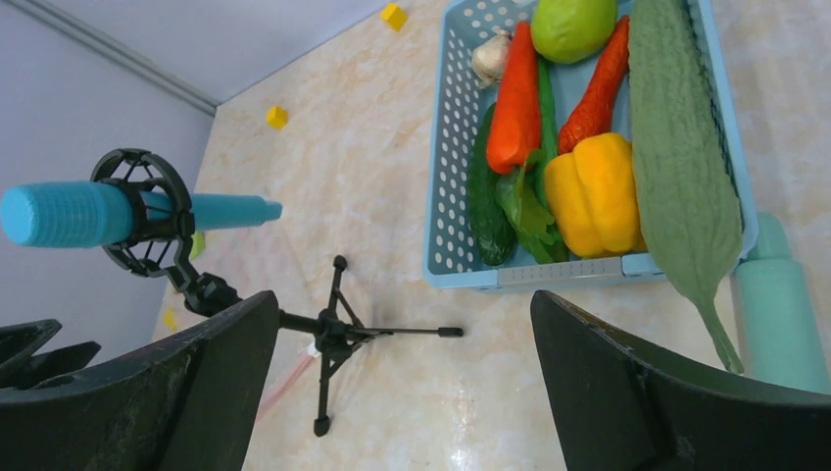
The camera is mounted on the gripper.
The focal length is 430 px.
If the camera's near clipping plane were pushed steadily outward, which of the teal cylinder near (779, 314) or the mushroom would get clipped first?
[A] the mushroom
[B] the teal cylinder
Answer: B
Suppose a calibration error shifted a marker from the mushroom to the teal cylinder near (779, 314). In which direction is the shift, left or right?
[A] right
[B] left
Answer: A
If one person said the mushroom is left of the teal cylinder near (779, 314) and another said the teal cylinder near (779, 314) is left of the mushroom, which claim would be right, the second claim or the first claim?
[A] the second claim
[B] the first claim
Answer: B
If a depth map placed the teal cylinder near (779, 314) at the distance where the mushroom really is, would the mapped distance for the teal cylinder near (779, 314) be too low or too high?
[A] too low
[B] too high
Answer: B
